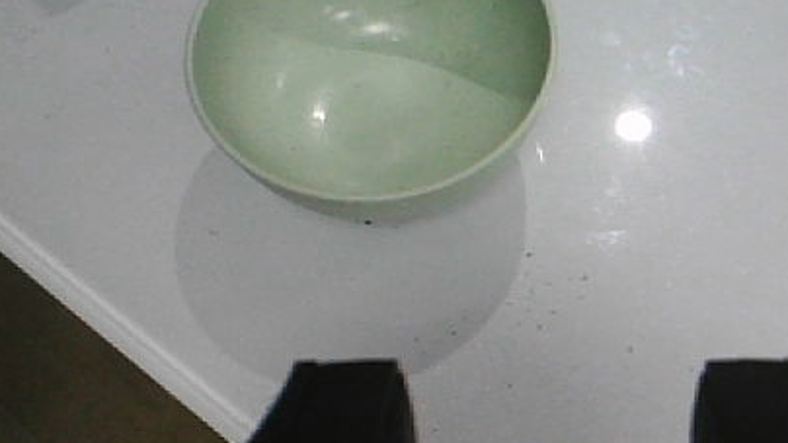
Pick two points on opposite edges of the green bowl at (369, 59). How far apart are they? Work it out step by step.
Physical size ≈ 12.9 cm
Opposite edges: (188, 56), (552, 56)
Size in pixels = 552 − 188 = 364 px
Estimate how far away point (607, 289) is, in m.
0.369
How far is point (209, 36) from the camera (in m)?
0.351
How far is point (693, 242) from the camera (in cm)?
38.0
